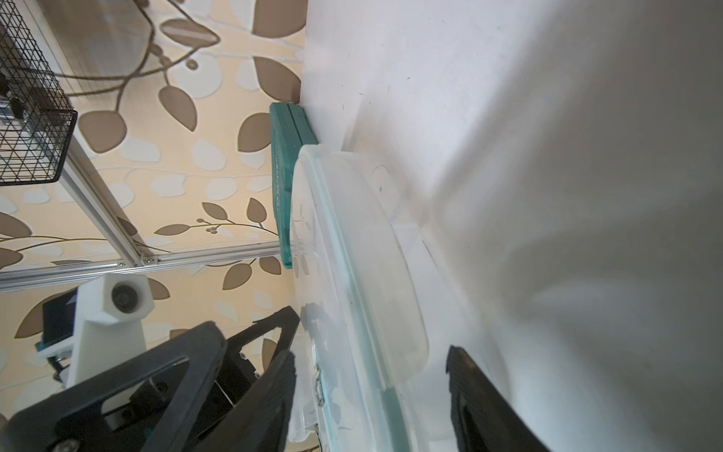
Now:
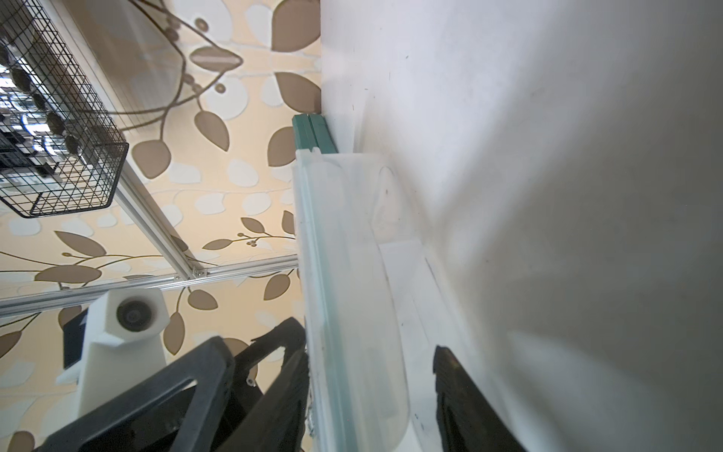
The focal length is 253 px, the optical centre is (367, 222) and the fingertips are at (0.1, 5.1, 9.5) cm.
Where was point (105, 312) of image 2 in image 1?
[102, 293]
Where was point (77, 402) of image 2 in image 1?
[73, 371]
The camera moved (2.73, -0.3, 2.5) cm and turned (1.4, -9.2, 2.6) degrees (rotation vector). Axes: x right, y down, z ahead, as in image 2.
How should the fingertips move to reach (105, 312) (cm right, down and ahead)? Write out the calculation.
Same point in image 1: (102, 293)
Lens distortion: small
Without the rotation = (102, 293) rotated by (-1.4, 9.2, -2.6) degrees = (177, 299)
Disparity in x = 177 - 105 = 72 px
Pixels from centre = 177 - 367 = -190 px
Depth = (focal length * move right - pixels from centre * move ahead) / disparity = (253 * 2.73 - (-190) * 2.5) / 72 = (690.69 - (-475)) / 72 = 1165.69 / 72 = 16.2 cm
Right of the camera ~ -16.8 cm
Down from the camera ~ 5.4 cm
Offset = (right, down, depth) - fingertips = (-16.8, 5.4, 16.2) - (0.1, 5.1, 9.5) = (-16.9, 0.3, 6.7) cm
Would closing now pinch that exact spot? no
